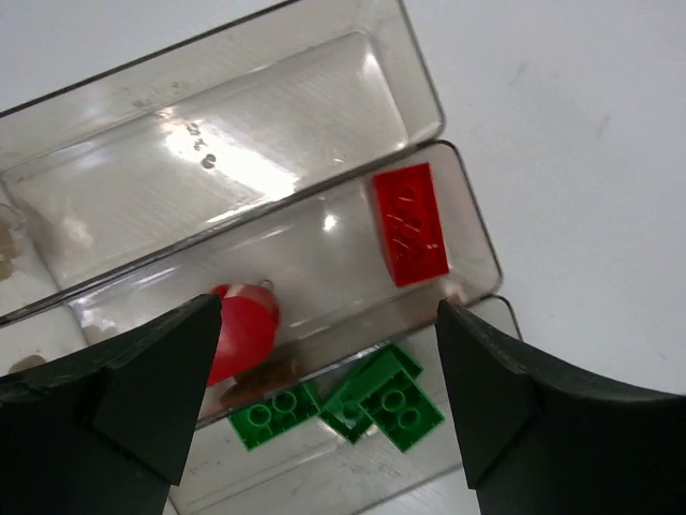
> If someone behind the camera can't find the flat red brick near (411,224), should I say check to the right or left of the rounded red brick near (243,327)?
Right
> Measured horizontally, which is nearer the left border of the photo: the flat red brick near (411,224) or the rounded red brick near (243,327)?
The rounded red brick
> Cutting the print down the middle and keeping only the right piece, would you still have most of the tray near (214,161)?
No
